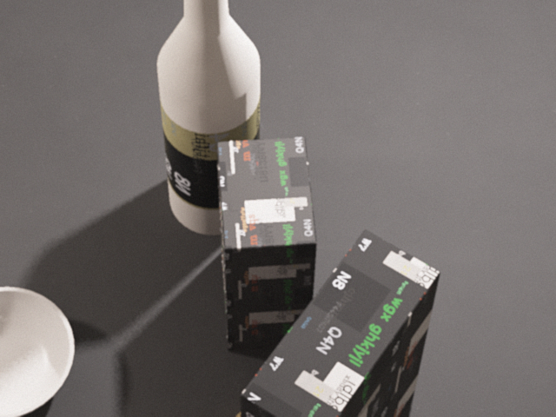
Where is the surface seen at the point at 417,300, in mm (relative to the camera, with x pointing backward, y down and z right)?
(-977, 60, 92)

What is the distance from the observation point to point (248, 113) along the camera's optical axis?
1116mm

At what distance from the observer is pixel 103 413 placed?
45.53 inches

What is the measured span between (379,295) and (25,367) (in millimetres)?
336

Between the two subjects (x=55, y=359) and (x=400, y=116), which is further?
(x=400, y=116)

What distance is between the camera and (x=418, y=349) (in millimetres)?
1068

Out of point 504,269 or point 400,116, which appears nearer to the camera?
point 504,269

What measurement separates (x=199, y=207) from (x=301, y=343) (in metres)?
0.27

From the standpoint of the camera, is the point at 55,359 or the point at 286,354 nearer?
the point at 286,354

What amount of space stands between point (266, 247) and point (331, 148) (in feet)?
0.85

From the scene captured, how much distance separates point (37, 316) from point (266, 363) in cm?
29.4

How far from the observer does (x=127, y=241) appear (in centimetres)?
123.8

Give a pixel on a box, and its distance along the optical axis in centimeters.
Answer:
[265,238], 105.1 centimeters

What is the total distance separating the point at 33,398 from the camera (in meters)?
1.15

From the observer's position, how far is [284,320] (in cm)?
114.6

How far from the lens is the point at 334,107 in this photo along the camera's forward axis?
1.31m

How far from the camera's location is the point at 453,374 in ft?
3.86

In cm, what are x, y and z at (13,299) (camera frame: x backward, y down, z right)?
(-118.0, 7.2, -21.0)
